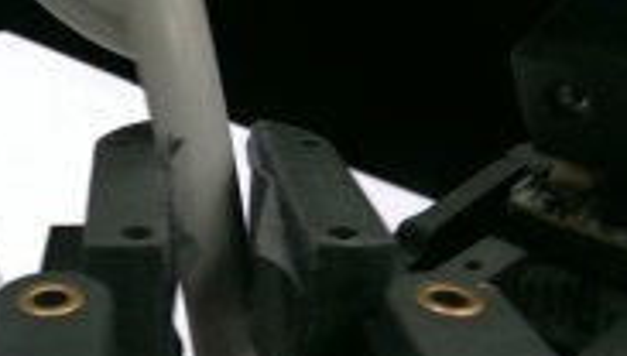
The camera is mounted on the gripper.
Question: Work out how far the spot at x=49, y=326 is from the camera's viewpoint. Tell me briefly.
Answer: The camera is 0.067 m from the spot at x=49, y=326.

Question: Depth reading at the spot at x=563, y=77? Tell me briefly.
Answer: 0.154 m or so.

Question: what is distance of the spot at x=63, y=80 to the camera
Tell me briefly.
Answer: It's roughly 0.521 m from the lens.

Question: How far from the camera would you say the spot at x=53, y=155 is? Tell me briefly.
Answer: About 0.414 m.

